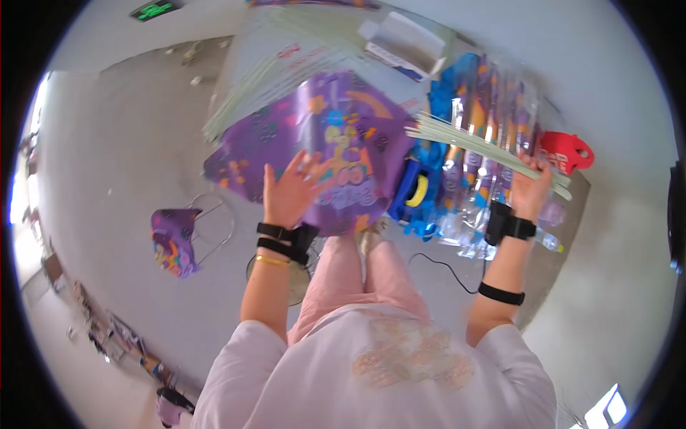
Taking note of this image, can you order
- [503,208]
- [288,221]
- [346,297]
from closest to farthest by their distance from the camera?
[503,208] → [288,221] → [346,297]

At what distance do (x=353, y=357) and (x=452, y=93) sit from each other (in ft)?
2.597

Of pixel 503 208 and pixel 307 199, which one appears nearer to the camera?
pixel 503 208

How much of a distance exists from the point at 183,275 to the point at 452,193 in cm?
125.9

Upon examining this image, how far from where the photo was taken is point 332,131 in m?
0.642

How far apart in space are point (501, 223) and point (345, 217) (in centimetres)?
53.3

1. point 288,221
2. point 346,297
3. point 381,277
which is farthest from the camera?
point 381,277

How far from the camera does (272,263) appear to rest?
0.382 meters

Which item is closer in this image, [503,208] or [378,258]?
[503,208]

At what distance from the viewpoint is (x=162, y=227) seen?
0.776m

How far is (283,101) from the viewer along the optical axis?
0.623m

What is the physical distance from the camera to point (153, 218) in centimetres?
77.9

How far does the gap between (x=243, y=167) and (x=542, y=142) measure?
1.220 metres

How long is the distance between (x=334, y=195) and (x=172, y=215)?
0.794 meters

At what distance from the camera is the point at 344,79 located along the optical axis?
0.600 meters

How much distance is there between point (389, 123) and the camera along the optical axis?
66.0 centimetres

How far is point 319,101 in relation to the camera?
1.969 ft

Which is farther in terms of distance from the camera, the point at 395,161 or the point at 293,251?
the point at 395,161

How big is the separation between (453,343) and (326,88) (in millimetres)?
684

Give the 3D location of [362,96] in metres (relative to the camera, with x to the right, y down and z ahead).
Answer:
(0.040, -0.384, 0.630)

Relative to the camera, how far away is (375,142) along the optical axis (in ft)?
2.247

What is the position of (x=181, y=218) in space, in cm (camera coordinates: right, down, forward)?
(-79.1, 0.7, 80.6)

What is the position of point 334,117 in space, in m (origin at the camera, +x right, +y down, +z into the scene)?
(-0.048, -0.303, 0.625)
